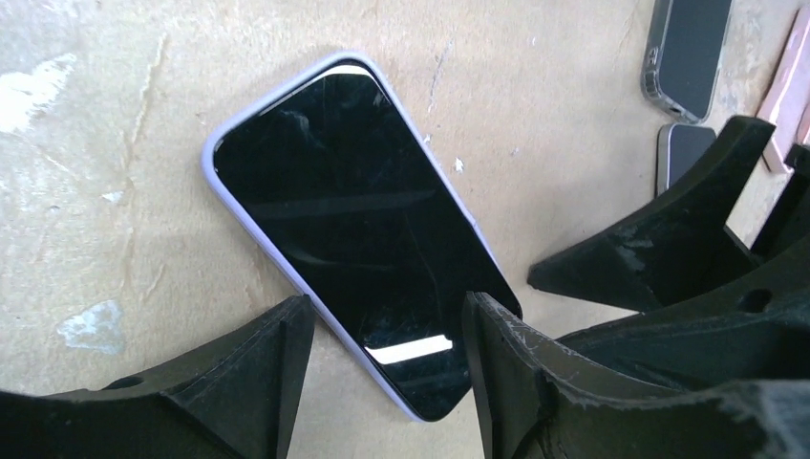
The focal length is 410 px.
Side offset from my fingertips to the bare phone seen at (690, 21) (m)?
right by 0.193m
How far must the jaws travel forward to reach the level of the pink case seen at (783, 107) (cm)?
25.0cm
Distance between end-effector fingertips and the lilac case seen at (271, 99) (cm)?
8.2cm
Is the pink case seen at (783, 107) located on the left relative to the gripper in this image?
no
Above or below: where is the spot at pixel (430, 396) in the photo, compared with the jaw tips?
below
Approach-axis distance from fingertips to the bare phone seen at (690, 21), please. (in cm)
20.3cm
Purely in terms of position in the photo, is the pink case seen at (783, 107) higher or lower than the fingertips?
higher
